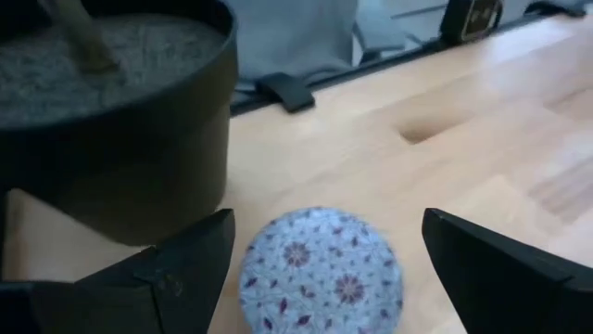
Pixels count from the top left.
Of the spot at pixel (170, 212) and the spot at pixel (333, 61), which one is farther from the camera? The spot at pixel (333, 61)
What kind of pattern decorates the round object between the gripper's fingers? A floral pattern
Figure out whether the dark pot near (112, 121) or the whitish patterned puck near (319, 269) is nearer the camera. The dark pot
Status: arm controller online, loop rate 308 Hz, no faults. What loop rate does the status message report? The reported loop rate is 308 Hz.
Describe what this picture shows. A gripper's two dark fingers are open around a round, flower-patterned object on a wooden surface, with a dark pot to the left.
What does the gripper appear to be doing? It seems to be moving in to grasp the round object on the wooden surface.
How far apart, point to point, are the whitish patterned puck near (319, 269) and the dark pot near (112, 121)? 9.1 cm
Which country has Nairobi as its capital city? Kenya
